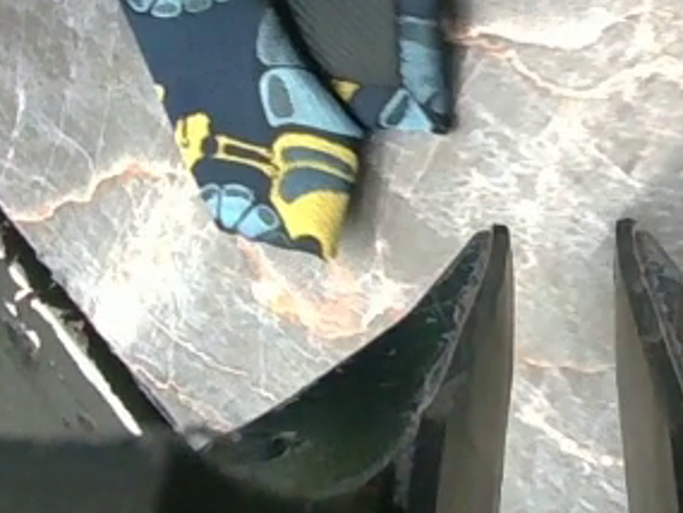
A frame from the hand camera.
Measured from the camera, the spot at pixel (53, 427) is 26 cm away.
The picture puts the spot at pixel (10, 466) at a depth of 4 cm.
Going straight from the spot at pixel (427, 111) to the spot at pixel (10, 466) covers 14 cm.
